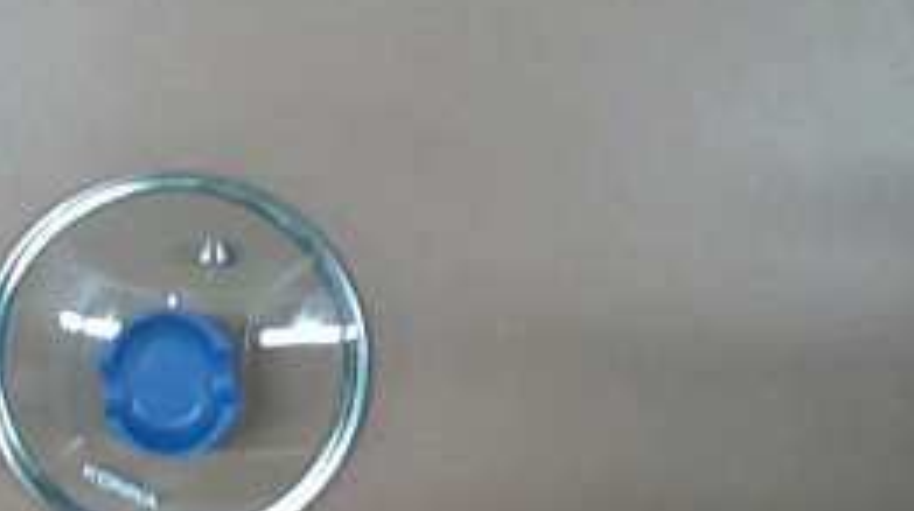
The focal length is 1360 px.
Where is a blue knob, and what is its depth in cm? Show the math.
Location: (169, 369)
Edges: (169, 309), (169, 456)
Apparent size = 456 - 309 = 147 px
Physical size ~ 6.1 cm
Depth = focal length * physical size / apparent size = 1360 * 6.1 / 147 = 56.4 cm
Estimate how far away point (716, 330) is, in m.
0.62
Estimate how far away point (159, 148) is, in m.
0.60
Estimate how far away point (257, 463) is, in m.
0.62
